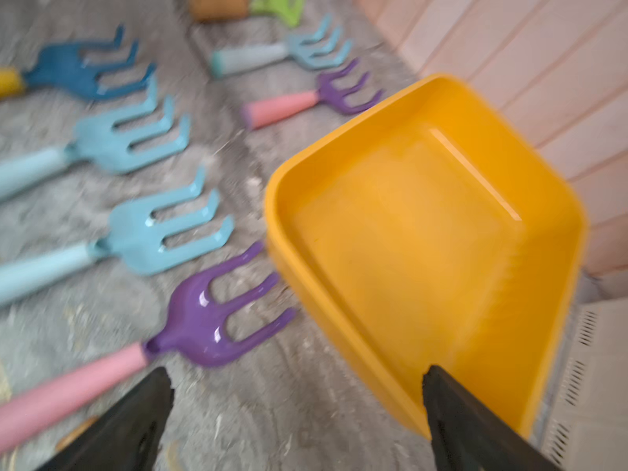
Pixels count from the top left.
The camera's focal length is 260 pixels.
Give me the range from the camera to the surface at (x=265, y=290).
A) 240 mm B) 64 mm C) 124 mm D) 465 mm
A
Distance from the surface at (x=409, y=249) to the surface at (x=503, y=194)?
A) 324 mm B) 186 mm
B
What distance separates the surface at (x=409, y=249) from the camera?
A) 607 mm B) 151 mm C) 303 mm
C
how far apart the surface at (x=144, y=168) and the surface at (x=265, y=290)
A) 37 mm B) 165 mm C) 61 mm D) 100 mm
B
